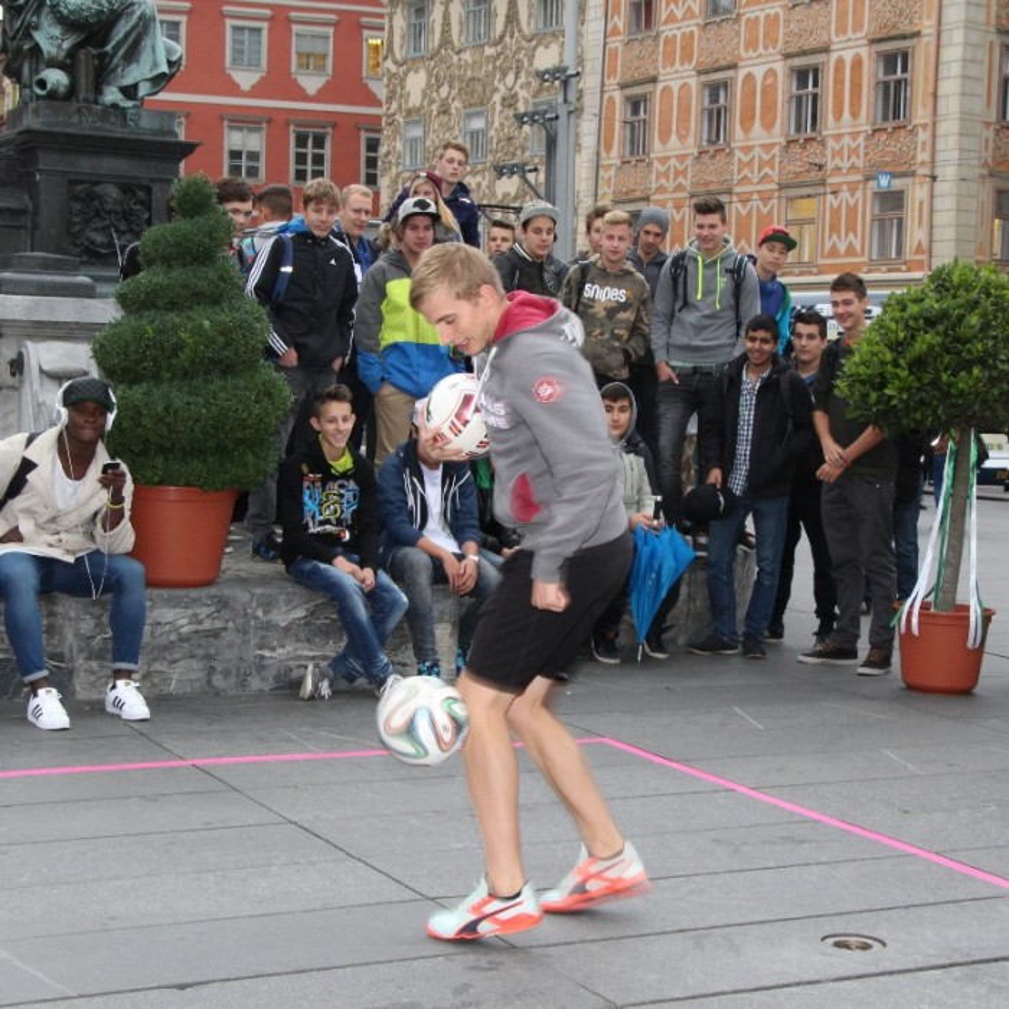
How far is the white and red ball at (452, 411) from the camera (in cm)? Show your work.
Opposite edges: (456, 373), (456, 459)
True size ≈ 32.2 cm
Size in the image = 459 - 373 = 86 px
Focal length ≈ 1940 px
Distance = focal length * true size / size in the image = 1940 * 32.2 / 86 = 726.4 cm
